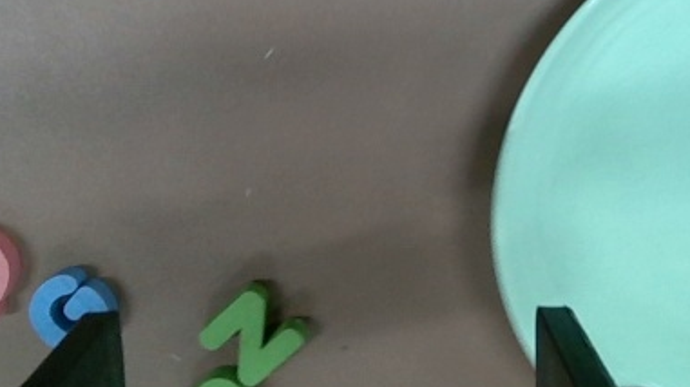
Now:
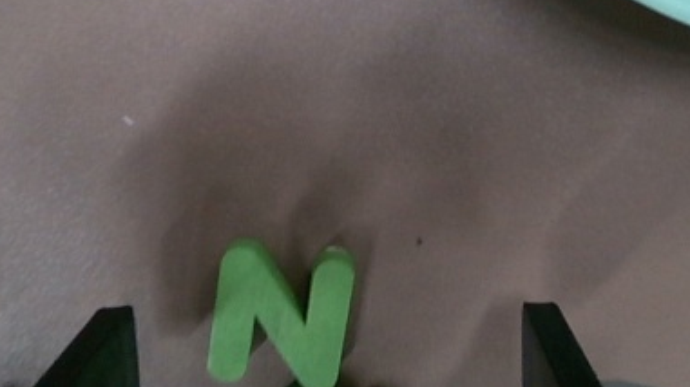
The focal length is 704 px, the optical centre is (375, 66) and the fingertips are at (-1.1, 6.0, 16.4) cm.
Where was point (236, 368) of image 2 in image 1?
[213, 344]
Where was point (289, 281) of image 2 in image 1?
[266, 322]
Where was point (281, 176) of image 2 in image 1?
[300, 270]
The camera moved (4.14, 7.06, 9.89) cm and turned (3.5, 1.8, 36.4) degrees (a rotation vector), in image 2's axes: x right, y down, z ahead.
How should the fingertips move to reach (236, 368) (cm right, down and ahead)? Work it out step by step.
Same point in image 1: (213, 344)
Lens distortion: small
Without the rotation = (213, 344) rotated by (-3.5, -1.8, -36.4) degrees = (403, 444)
Parallax in x = 403 − 236 = 167 px
Pixels from centre = 403 − 375 = 28 px
Depth = (focal length × move right − pixels from centre × move ahead) / parallax = (704 × 4.14 − 28 × 9.89) / 167 = (2914.56 − 276.92) / 167 = 2637.64 / 167 = 15.8 cm
Right of the camera = (x − centre x) × depth / focal length = (236 − 375) × 15.8 / 704 = -3.1 cm
Down from the camera = (y − centre y) × depth / focal length = (368 − 66) × 15.8 / 704 = 6.8 cm
From the fingertips = (right, down, depth) − fingertips = (-3.1, 6.8, 15.8) − (-1.1, 6.0, 16.4) = (-2.0, 0.8, -0.6) cm
Between the fingers? maybe
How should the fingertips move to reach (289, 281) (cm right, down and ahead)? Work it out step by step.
Same point in image 1: (266, 322)
Lens distortion: small
Without the rotation = (266, 322) rotated by (-3.5, -1.8, -36.4) degrees = (433, 392)
Parallax in x = 433 − 289 = 144 px
Pixels from centre = 433 − 375 = 58 px
Depth = (focal length × move right − pixels from centre × move ahead) / parallax = (704 × 4.14 − 58 × 9.89) / 144 = (2914.56 − 573.62) / 144 = 2340.94 / 144 = 16.3 cm
Right of the camera = (x − centre x) × depth / focal length = (289 − 375) × 16.3 / 704 = -2.0 cm
Down from the camera = (y − centre y) × depth / focal length = (281 − 66) × 16.3 / 704 = 5.0 cm
From the fingertips = (right, down, depth) − fingertips = (-2.0, 5.0, 16.3) − (-1.1, 6.0, 16.4) = (-0.9, -1.0, -0.1) cm
Between the fingers? maybe
